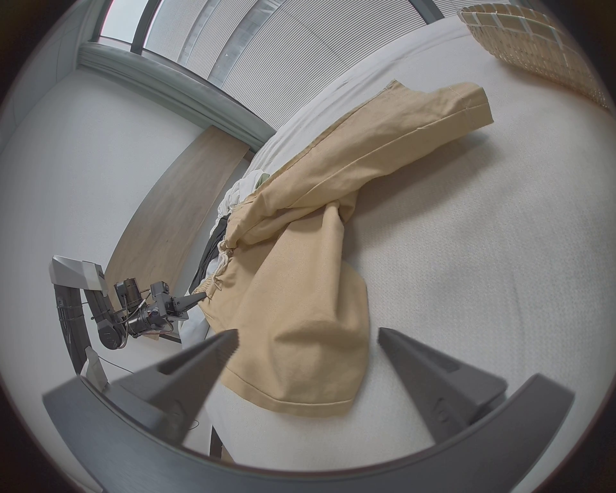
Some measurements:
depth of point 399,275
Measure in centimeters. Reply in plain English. In camera coordinates, point 399,275 has a depth of 9.7 cm.
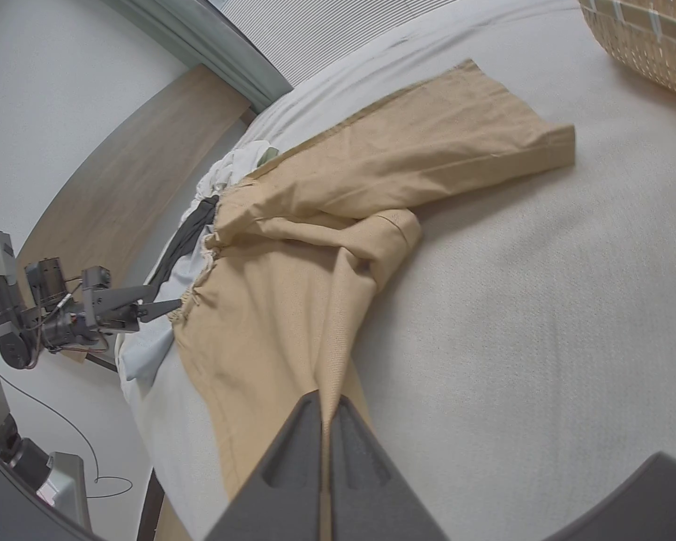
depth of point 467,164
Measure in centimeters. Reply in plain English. In camera coordinates, point 467,164 has a depth of 13.4 cm.
